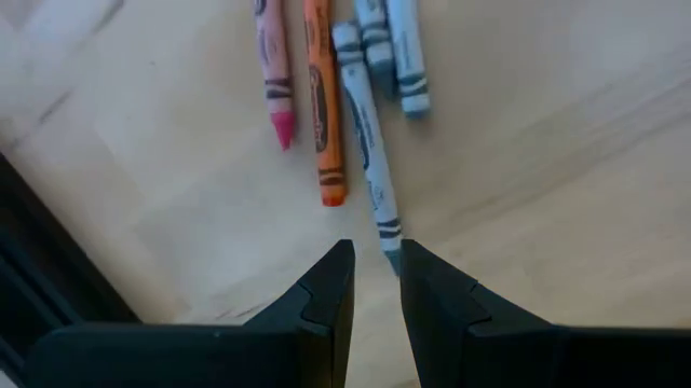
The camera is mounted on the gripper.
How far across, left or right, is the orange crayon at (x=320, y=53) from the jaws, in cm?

left: 1.9 centimetres

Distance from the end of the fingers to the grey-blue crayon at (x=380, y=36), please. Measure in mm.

68 millimetres

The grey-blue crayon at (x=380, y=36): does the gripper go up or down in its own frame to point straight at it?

up

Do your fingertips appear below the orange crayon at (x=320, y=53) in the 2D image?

yes

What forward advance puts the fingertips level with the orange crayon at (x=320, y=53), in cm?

2.4 centimetres

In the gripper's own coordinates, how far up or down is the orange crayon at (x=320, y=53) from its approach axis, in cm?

up: 6.0 centimetres

